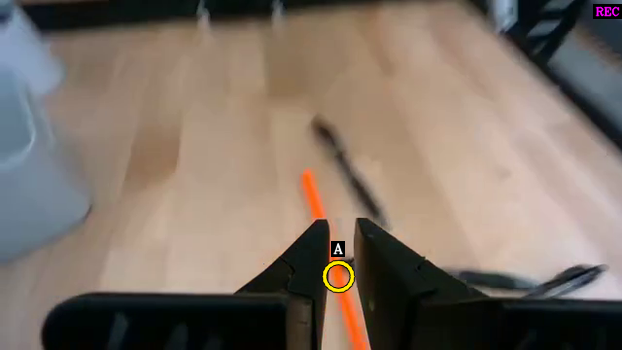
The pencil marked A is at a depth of 232 mm.
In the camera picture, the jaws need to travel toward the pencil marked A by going down.
